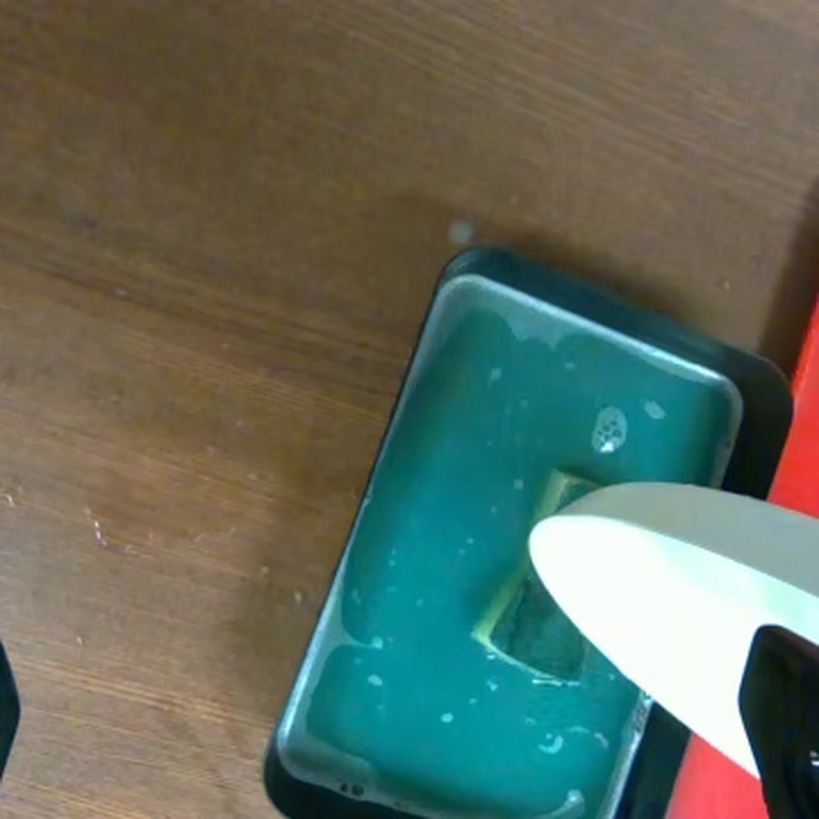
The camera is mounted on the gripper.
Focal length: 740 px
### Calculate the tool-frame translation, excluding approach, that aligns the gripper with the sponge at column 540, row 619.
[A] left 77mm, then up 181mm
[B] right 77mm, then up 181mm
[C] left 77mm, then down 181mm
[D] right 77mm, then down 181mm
D

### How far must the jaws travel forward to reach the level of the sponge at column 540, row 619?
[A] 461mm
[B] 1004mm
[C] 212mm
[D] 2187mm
C

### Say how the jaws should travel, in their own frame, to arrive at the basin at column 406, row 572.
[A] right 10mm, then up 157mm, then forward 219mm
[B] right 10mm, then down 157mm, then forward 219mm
B

